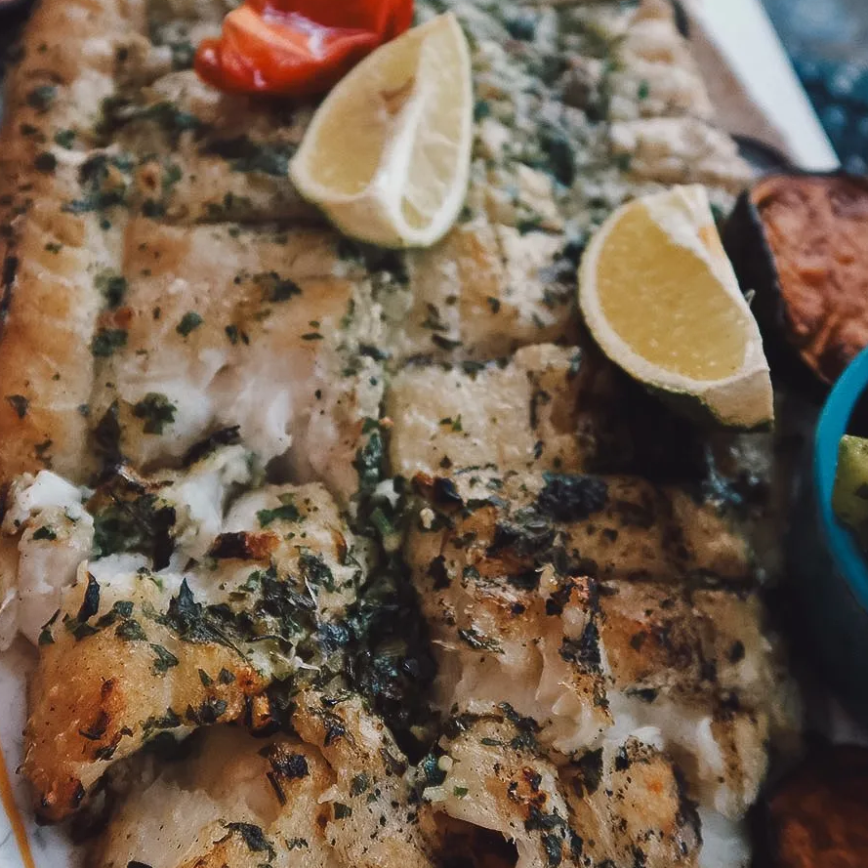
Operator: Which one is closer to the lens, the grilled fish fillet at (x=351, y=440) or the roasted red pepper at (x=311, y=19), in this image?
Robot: Going with the grilled fish fillet.
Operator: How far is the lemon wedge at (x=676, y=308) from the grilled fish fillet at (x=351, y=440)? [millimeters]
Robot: Around 74 mm, point to point.
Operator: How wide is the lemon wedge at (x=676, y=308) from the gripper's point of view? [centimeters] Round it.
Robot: 3 cm wide.
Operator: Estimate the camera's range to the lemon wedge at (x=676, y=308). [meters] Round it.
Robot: It's about 0.33 m away.
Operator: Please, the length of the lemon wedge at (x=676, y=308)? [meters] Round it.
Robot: It measures roughly 0.05 m.
